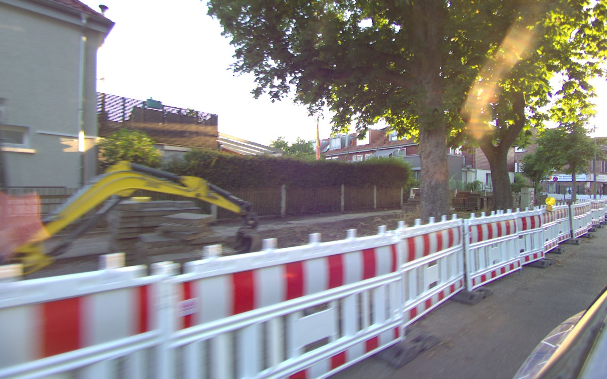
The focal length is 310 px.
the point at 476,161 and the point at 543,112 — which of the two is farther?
the point at 476,161

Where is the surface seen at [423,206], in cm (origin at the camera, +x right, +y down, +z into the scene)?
(349, 55, 885)

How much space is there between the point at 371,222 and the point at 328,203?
4096 mm

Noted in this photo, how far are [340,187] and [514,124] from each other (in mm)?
7018

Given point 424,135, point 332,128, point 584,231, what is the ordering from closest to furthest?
point 424,135, point 584,231, point 332,128

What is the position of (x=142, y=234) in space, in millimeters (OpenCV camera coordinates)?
(-2073, 623, 4150)

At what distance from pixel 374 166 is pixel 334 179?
267cm

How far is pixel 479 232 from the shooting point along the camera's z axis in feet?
15.4

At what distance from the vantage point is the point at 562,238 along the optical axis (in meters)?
8.55

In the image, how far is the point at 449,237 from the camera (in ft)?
24.4

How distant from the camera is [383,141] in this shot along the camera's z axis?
37.0 metres

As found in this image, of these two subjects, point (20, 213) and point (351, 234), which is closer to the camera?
point (20, 213)

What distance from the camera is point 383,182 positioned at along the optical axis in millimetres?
15349

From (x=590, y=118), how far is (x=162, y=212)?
26.9 metres

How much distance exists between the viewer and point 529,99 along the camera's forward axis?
37.5ft

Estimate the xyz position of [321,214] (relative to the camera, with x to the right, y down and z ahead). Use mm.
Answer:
(856, 1090, 12215)

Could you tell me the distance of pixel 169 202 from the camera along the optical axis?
5.32 meters

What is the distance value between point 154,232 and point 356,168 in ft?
35.5

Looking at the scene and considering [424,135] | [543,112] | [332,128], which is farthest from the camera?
[332,128]

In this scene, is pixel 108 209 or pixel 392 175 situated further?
pixel 392 175

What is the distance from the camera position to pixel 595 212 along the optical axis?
12219 millimetres

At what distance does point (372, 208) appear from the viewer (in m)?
14.8

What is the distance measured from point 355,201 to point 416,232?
21.2ft
